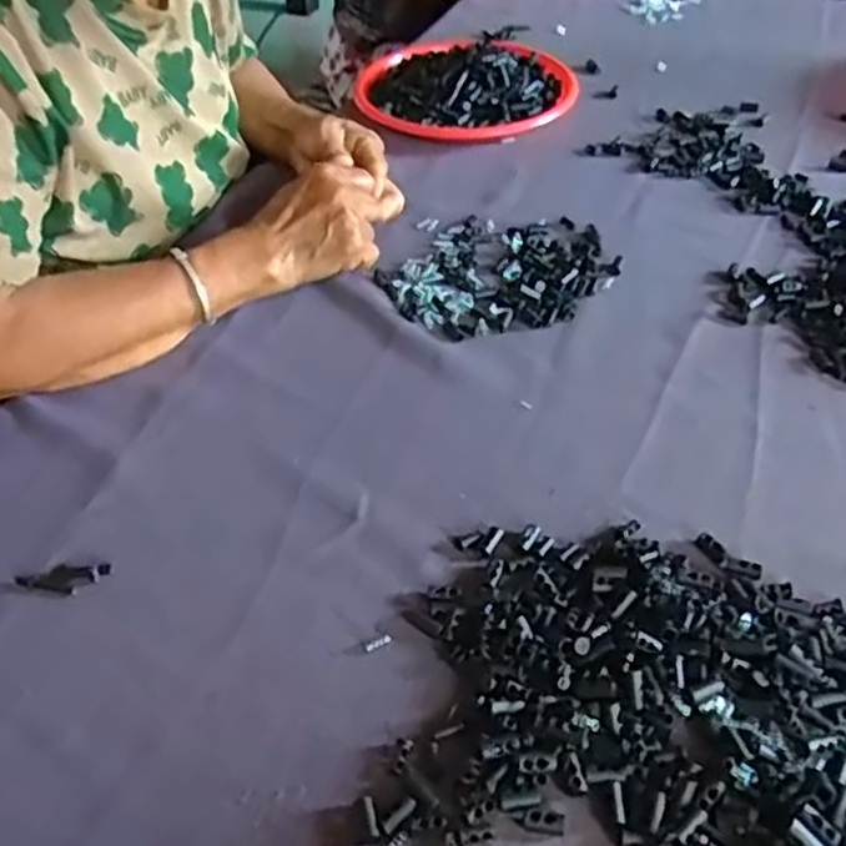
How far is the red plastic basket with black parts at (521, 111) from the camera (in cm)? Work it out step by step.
Edges: (352, 91), (578, 91)
True size ≈ 24.0 cm
Apparent size = 578 − 352 = 226 px
Focal length ≈ 840 px
Depth = focal length × true size / apparent size = 840 × 24.0 / 226 = 89.2 cm
